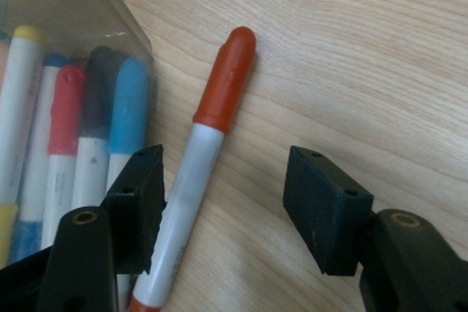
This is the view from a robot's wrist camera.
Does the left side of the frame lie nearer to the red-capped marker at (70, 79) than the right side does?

yes

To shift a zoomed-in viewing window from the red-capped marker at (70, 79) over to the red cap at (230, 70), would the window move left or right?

right

